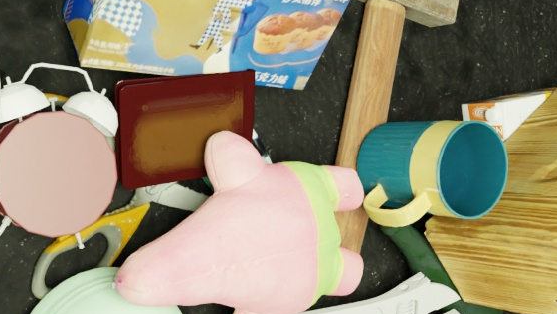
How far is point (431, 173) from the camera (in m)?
0.75
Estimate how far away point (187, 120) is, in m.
0.72
